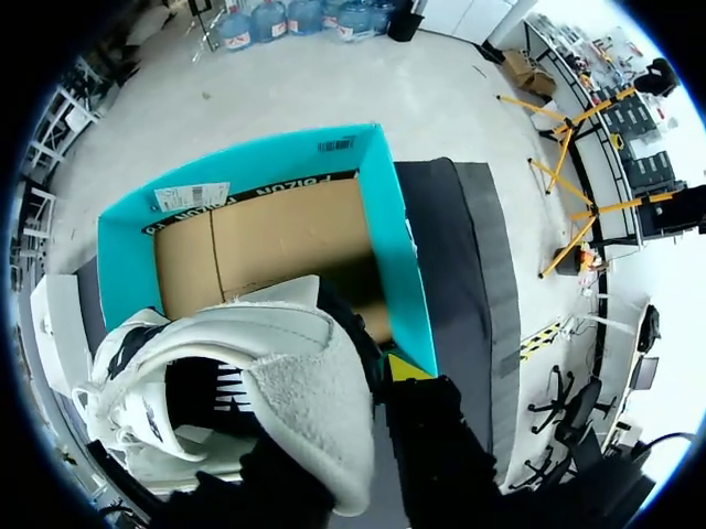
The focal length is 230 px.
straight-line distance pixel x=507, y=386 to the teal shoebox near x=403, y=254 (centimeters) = 43.9
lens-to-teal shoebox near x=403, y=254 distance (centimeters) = 23.6
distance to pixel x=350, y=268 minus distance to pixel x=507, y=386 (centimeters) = -6.6
